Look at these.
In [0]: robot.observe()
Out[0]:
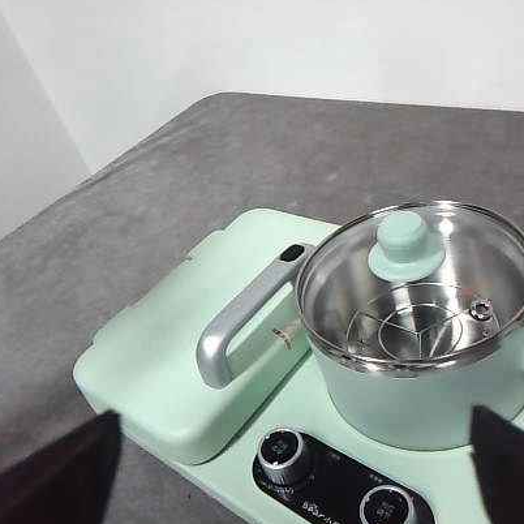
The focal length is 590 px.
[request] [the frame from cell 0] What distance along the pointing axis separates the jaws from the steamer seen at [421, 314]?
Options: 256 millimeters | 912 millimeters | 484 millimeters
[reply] 256 millimeters
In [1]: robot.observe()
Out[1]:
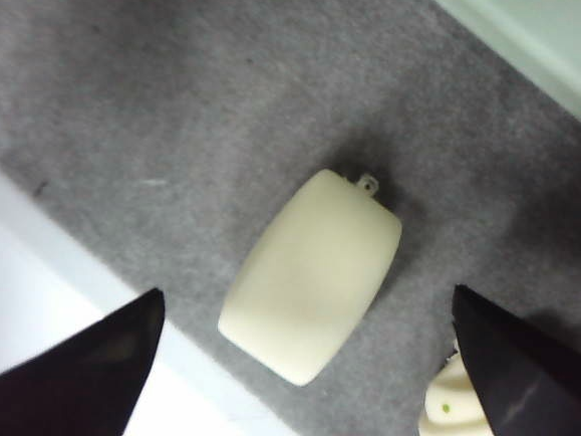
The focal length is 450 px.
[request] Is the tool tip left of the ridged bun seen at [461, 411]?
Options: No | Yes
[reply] Yes
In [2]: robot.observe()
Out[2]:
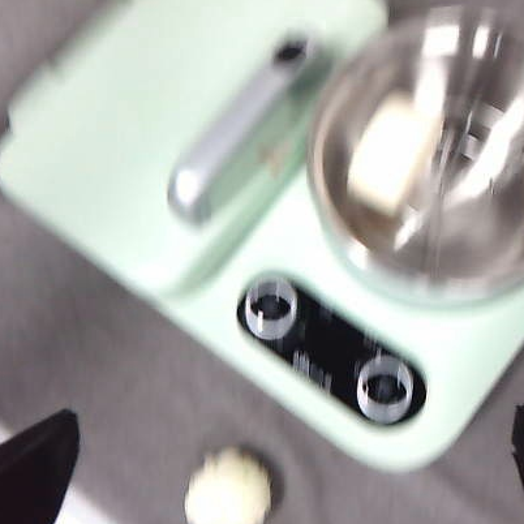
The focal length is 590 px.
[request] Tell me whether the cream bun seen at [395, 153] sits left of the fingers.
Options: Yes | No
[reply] No
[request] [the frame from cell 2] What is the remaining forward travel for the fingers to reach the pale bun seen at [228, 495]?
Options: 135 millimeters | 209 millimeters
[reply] 209 millimeters
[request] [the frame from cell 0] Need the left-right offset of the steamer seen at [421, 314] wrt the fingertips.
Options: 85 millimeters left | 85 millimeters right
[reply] 85 millimeters right
